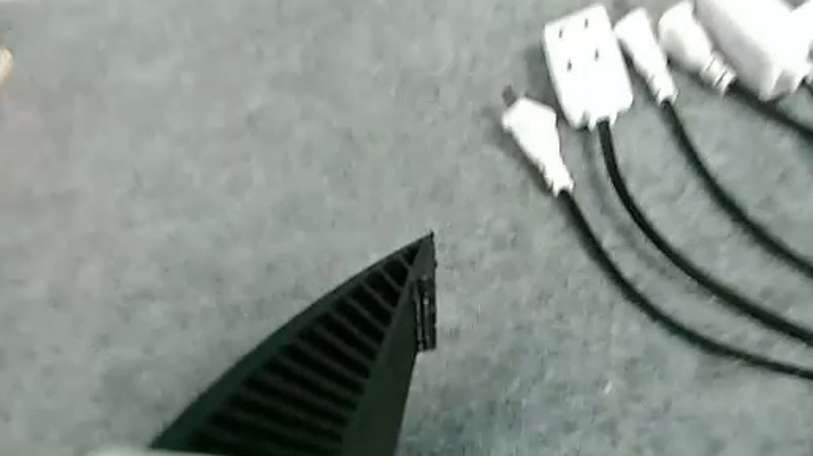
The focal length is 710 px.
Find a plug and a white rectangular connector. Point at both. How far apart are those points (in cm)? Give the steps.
Plug: at (685, 41), depth ≈ 29.3 cm
White rectangular connector: at (587, 68), depth ≈ 29.3 cm
Gap in the image plane ≈ 4.1 cm
Depth gap = 29.3 − 29.3 = 0.0 cm
Straight-line distance = √(gap in the image plane² + depth gap²) = √(4.1² + 0.0²) = 4.1 cm
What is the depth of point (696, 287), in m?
0.24
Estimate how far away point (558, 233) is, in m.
0.27
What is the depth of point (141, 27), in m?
0.45
